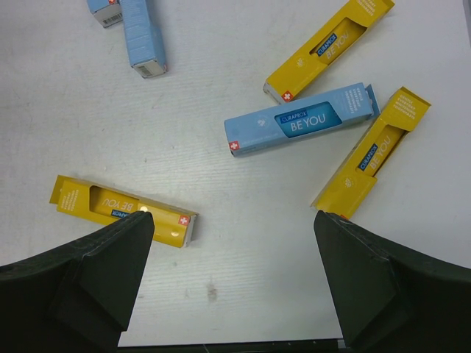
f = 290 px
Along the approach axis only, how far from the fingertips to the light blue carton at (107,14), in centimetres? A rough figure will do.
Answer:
31 cm
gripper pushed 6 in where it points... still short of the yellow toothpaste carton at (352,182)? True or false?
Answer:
false
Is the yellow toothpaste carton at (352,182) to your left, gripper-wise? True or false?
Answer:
false
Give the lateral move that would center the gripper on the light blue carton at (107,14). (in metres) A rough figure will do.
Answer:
left 0.16 m
